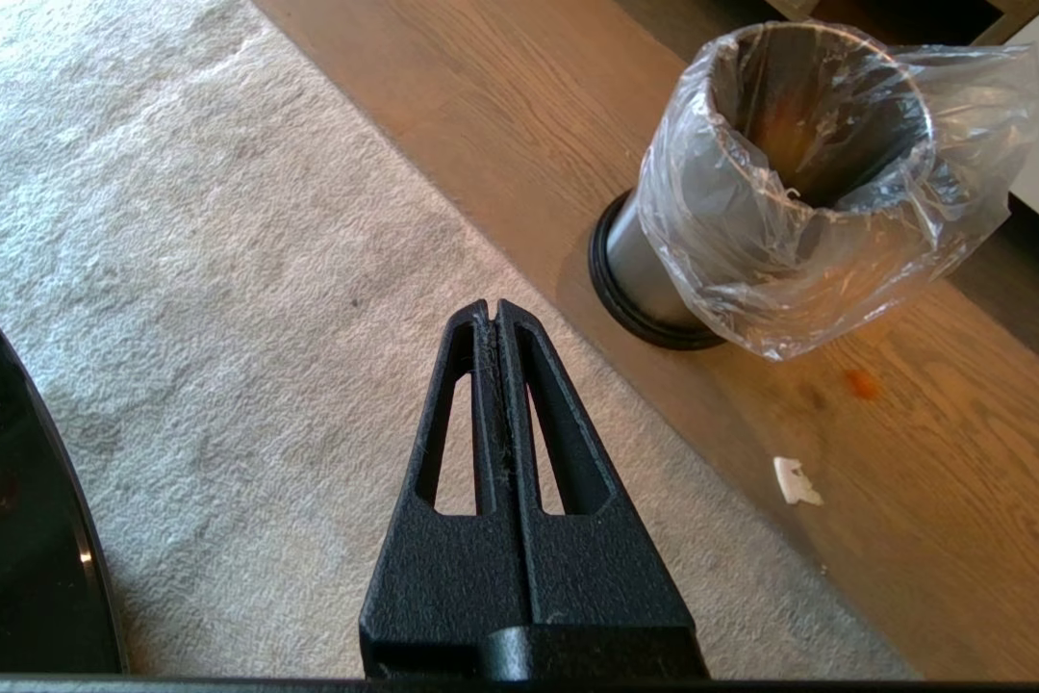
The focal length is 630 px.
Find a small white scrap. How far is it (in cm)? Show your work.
Pixel: (796, 479)
Edges: (782, 457), (805, 503)
Size in pixels = √((805 − 782)² + (503 − 457)²) = 51 px
Actual size ≈ 5.8 cm
Distance from the camera = focal length × actual size / size in pixels = 630 × 5.8 / 51 = 71.6 cm
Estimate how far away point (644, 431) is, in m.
0.76
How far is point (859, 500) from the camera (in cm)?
74.2
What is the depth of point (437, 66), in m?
0.92
